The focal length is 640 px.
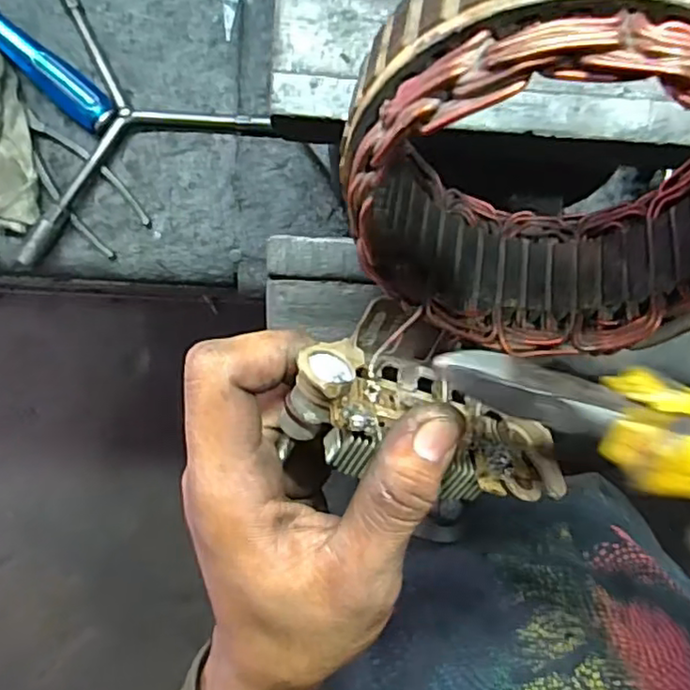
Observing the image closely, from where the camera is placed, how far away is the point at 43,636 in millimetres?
1463

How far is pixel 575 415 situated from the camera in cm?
17.0

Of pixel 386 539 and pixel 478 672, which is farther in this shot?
pixel 478 672

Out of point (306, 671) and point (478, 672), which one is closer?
point (306, 671)

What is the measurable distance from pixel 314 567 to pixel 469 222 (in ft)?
0.428

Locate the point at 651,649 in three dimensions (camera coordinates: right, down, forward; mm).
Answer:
(165, 163, 326)

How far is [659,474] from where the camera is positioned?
156 mm

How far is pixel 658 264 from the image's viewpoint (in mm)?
198

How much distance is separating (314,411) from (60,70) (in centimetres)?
40.7

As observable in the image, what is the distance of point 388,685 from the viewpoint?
1.123ft

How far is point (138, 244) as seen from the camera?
51.5 cm

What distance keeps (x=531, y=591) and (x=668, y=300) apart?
219 mm

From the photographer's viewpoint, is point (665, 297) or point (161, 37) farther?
point (161, 37)

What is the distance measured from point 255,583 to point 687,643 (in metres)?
0.261

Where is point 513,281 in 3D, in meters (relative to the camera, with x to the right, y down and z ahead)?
(0.058, -0.022, 0.220)

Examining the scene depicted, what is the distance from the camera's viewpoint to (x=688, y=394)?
0.590 feet

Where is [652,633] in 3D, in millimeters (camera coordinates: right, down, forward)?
(171, 160, 337)

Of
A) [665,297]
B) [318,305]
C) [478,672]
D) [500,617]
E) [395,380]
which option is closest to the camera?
[665,297]

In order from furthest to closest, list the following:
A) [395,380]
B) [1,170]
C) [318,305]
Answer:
[1,170] > [318,305] > [395,380]

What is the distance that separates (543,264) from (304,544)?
125mm

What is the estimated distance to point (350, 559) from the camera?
0.654 ft

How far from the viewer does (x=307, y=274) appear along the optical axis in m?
0.241

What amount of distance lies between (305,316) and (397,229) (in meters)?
0.061
